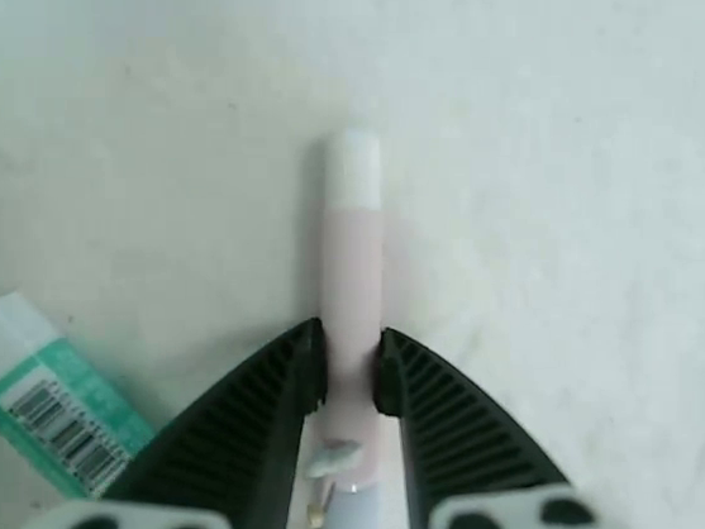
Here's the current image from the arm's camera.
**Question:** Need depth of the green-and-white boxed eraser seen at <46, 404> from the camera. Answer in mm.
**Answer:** It's 115 mm away.

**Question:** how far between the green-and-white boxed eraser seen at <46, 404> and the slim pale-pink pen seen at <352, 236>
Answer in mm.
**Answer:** Approximately 69 mm.

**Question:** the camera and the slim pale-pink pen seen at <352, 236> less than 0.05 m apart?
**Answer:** No.

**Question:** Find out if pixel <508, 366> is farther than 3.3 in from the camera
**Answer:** Yes.

